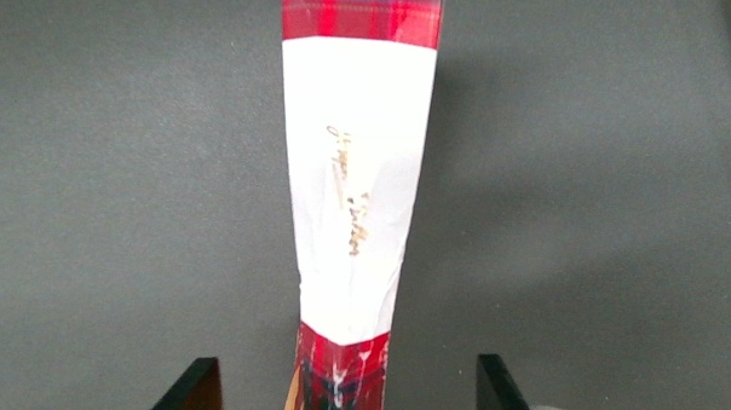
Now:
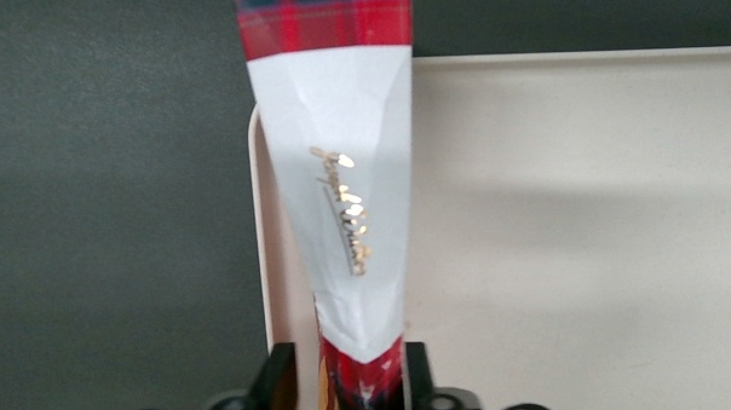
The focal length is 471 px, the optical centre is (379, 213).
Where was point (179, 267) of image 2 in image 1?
[685, 152]
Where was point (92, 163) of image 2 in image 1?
[580, 70]
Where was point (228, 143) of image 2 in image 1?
[710, 5]
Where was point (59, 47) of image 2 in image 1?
out of view
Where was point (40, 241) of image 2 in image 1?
[544, 165]
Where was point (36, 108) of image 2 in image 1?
[517, 31]
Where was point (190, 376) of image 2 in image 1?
[718, 266]
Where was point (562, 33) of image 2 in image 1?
out of view
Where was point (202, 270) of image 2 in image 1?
[709, 147]
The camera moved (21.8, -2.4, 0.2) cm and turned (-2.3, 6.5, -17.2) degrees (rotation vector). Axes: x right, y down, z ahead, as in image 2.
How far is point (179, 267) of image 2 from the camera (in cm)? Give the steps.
In image 1: (685, 152)
Lens distortion: small
Corrected for the turn = (685, 152) rotated by (2.3, -6.5, 17.2) degrees = (622, 218)
Disparity in x = 622 − 179 = 443 px
Pixels from centre = 622 − 379 = 243 px
Depth = (focal length × move right − pixels from centre × move ahead) / disparity = (471 × 21.8 − 243 × 0.2) / 443 = (10267.8 − 48.6) / 443 = 10219.2 / 443 = 23.1 cm
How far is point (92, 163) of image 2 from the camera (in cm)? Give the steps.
In image 1: (580, 70)
Lens distortion: small
Corrected for the turn = (580, 70) rotated by (2.3, -6.5, 17.2) degrees = (556, 112)
Disparity in x = 556 − 92 = 464 px
Pixels from centre = 556 − 379 = 177 px
Depth = (focal length × move right − pixels from centre × move ahead) / disparity = (471 × 21.8 − 177 × 0.2) / 464 = (10267.8 − 35.4) / 464 = 10232.4 / 464 = 22.1 cm
